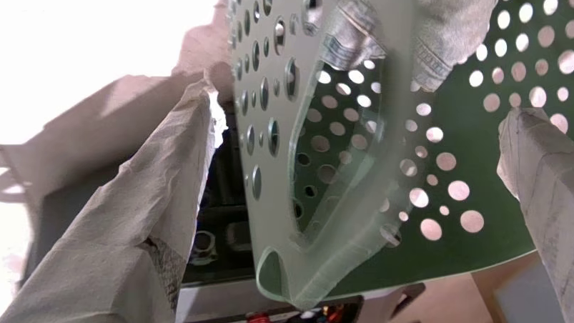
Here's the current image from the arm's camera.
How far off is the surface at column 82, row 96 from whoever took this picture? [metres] 0.528m
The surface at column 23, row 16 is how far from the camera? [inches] 17.5in
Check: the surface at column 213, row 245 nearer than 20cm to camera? No
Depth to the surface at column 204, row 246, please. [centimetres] 45.5cm
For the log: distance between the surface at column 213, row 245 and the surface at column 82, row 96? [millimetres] 232mm
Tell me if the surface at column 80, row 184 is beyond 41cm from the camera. Yes
